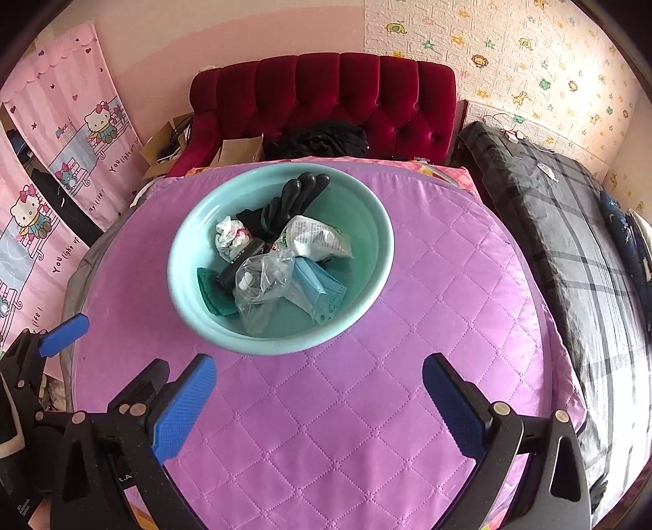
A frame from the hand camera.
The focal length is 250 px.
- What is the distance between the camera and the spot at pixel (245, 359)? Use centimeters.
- 30.4 centimeters
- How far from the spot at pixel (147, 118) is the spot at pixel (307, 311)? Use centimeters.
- 165.9 centimeters
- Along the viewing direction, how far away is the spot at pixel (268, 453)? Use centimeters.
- 24.5 centimeters
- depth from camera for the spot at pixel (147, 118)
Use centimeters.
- 101.4 centimeters
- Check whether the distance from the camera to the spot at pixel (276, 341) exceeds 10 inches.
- No
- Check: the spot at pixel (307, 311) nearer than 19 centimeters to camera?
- No
